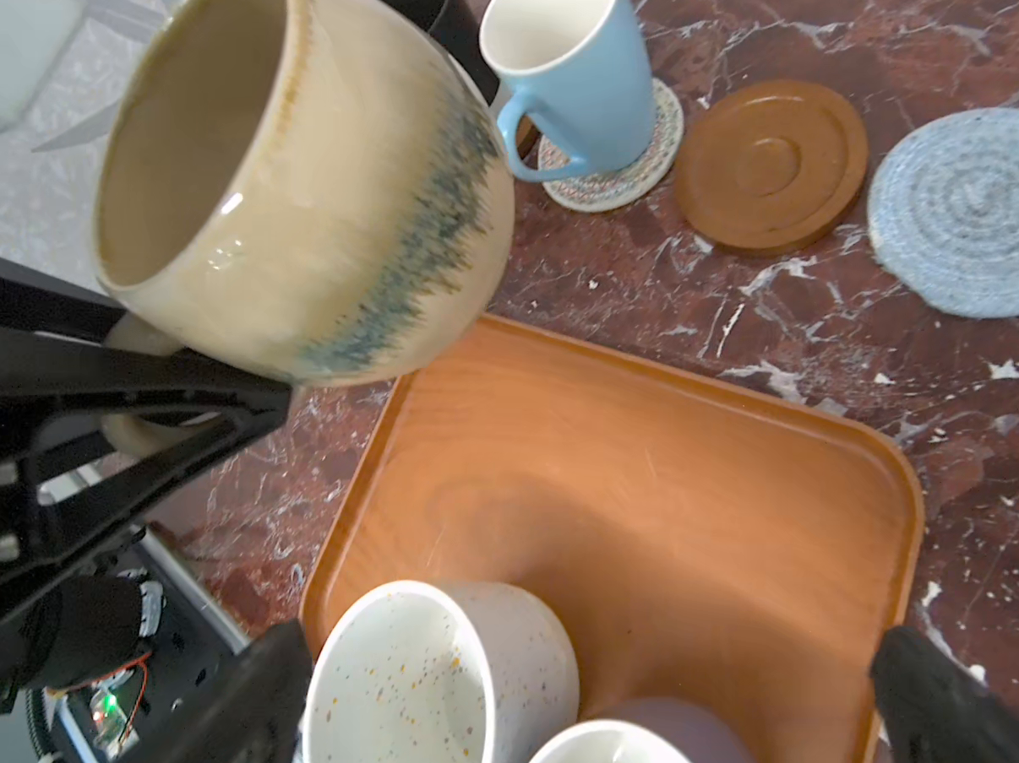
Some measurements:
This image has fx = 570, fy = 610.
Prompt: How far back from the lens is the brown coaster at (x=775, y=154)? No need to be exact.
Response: ~34 cm

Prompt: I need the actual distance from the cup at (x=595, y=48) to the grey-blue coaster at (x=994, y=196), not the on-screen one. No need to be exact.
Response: ~21 cm

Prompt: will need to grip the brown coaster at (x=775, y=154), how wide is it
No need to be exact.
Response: ~11 cm

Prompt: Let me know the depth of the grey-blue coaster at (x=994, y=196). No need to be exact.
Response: ~28 cm

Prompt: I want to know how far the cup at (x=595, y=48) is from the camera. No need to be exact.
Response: ~29 cm

